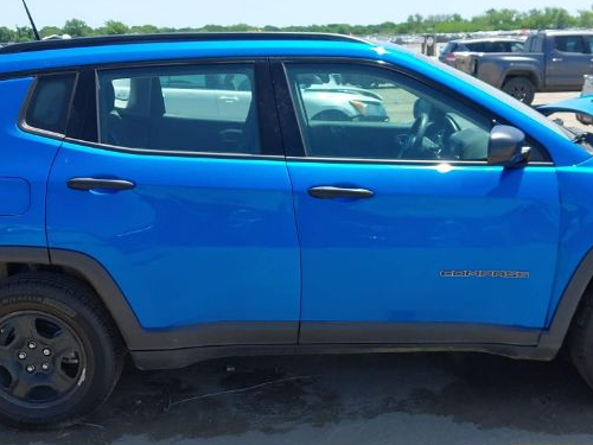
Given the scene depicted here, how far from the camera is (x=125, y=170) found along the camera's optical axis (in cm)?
371

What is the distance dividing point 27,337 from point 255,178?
1344 mm

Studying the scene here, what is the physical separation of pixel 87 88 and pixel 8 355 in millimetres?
1322

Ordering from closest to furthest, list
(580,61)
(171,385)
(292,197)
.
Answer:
(292,197), (171,385), (580,61)

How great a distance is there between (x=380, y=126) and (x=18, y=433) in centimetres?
231

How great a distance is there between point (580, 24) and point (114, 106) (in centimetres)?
6668

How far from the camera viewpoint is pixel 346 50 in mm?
3881

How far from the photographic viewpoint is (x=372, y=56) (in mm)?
3851

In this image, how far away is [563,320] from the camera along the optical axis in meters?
3.79

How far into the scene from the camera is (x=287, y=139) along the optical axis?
12.4ft

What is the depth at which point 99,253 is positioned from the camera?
146 inches

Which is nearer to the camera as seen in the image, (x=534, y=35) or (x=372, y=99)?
(x=372, y=99)

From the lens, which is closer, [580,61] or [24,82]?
[24,82]

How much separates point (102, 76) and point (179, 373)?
1702 millimetres

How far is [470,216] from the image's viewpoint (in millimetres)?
3657

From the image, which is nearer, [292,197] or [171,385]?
[292,197]

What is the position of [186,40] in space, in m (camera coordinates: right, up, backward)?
(-0.54, 0.89, -4.04)

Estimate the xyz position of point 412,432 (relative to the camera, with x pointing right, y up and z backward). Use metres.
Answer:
(0.55, -1.00, -3.83)

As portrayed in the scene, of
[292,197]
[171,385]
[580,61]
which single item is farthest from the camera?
[580,61]

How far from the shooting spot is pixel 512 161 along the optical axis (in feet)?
12.0

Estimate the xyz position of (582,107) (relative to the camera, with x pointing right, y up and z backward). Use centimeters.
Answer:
(168, 67, -472)

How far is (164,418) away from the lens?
4062 mm

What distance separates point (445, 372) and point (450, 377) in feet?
0.27
